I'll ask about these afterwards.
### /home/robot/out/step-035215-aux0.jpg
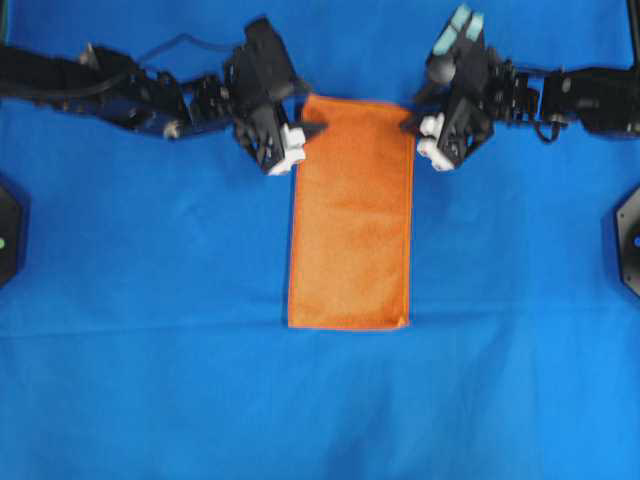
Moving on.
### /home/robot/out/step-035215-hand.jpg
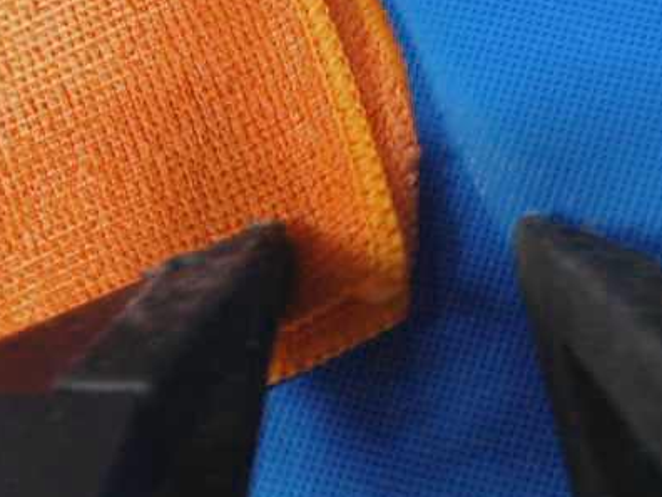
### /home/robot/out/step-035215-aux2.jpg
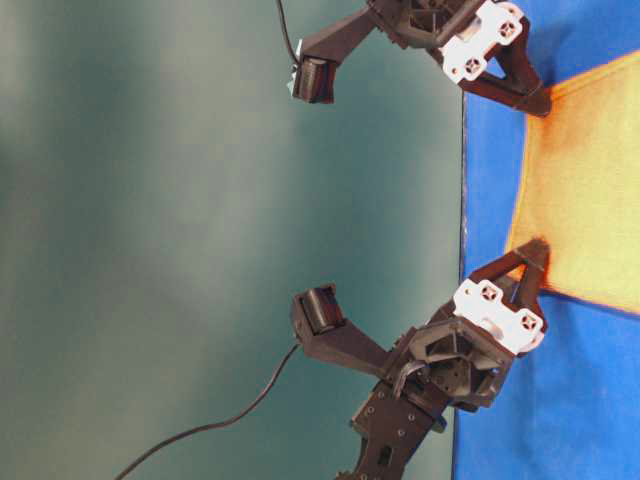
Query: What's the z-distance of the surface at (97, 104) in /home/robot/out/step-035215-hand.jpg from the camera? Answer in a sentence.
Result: From the lens, the surface at (97, 104) in /home/robot/out/step-035215-hand.jpg is about 6.8 inches away.
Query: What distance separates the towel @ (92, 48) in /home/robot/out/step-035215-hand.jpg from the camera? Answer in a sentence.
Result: The camera sees the towel @ (92, 48) in /home/robot/out/step-035215-hand.jpg at a depth of 6.8 inches.
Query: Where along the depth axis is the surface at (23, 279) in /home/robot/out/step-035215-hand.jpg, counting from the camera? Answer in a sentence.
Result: The scene depth at the surface at (23, 279) in /home/robot/out/step-035215-hand.jpg is 6.8 inches.
